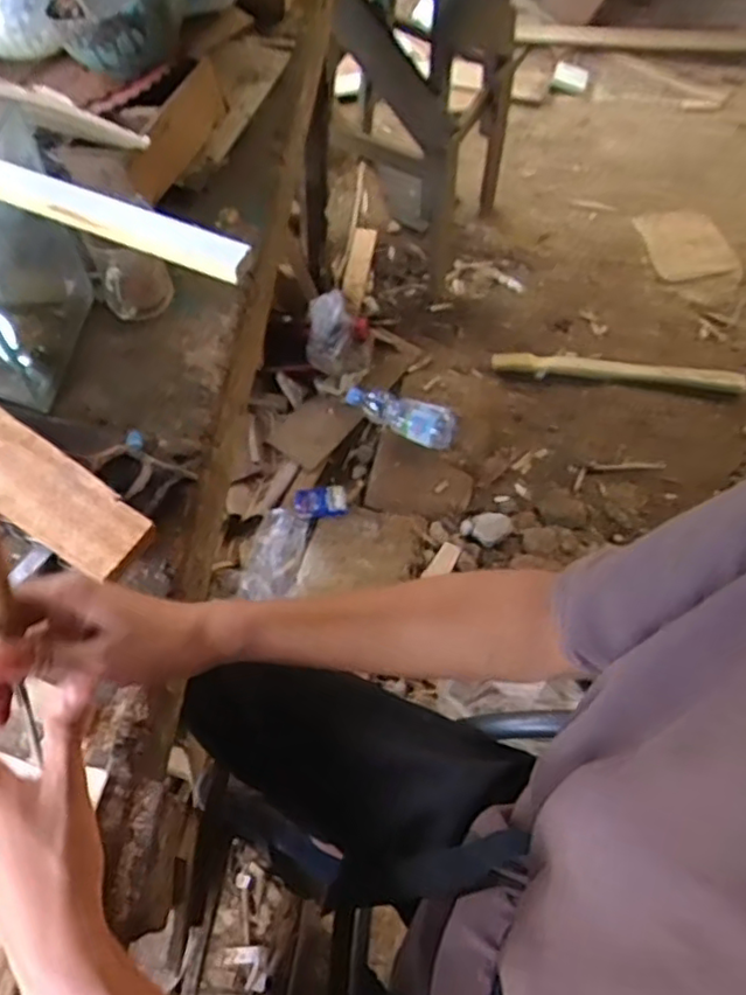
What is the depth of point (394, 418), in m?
1.45
